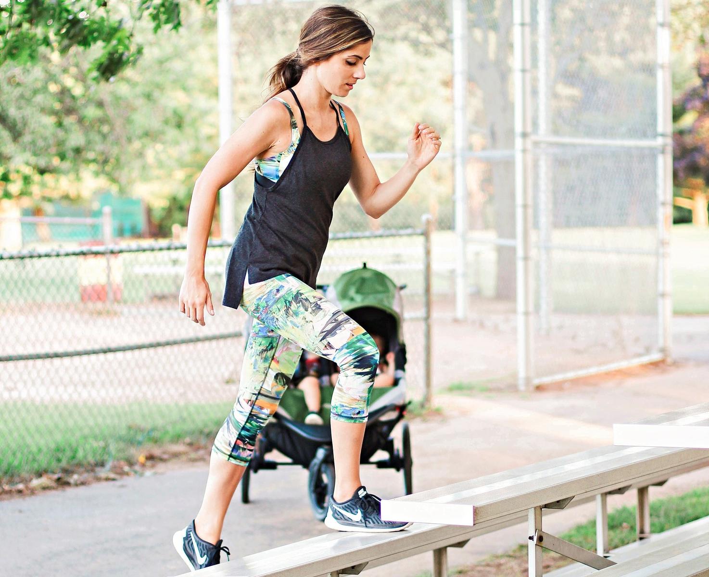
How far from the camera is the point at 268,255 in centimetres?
636

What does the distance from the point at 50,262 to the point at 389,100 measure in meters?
14.4

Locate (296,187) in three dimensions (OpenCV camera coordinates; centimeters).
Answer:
(-20, -34, 635)

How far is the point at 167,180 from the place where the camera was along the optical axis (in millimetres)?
65625

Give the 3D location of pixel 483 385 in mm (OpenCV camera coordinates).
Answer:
(1237, 929, 18234)

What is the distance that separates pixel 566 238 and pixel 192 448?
826 cm

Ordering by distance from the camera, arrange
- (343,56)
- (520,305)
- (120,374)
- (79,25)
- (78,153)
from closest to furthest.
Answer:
(343,56)
(79,25)
(520,305)
(120,374)
(78,153)

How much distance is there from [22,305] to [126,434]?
19.5 m

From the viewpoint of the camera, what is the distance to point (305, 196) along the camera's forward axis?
21.0 feet

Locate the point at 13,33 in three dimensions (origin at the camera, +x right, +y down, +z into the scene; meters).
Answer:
(-2.01, -1.50, 11.24)

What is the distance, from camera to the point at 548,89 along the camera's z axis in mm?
21547

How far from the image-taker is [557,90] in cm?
2100

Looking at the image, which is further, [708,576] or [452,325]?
[452,325]

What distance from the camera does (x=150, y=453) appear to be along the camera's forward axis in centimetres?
1323

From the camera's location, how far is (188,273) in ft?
20.2

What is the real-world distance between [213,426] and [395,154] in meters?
11.4

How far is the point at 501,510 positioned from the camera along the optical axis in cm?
608

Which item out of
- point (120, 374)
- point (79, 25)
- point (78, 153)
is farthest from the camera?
point (78, 153)

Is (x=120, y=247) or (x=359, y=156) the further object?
(x=120, y=247)

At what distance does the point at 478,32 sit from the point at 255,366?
76.2 ft

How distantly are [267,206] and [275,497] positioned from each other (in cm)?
518

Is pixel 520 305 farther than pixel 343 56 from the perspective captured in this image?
Yes

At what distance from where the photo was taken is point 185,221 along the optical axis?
251ft
